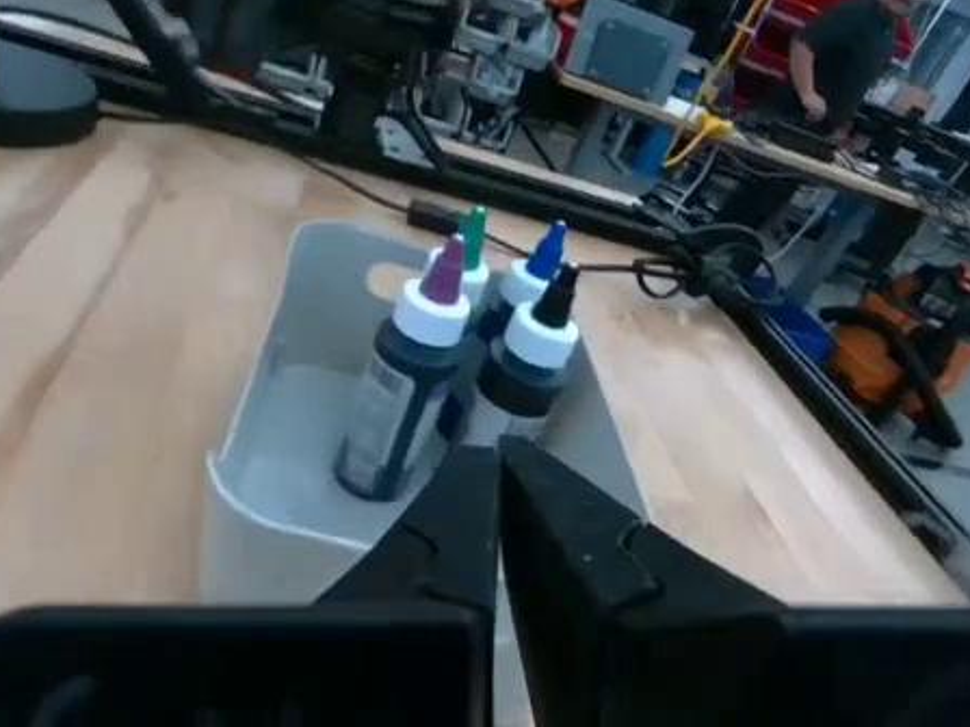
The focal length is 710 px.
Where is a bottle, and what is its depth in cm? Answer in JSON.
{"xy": [412, 366], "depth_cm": 26.7}
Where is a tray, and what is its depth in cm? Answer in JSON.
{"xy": [273, 500], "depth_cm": 28.6}
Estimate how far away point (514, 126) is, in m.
2.221
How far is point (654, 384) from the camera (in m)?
0.483
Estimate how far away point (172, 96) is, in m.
0.592
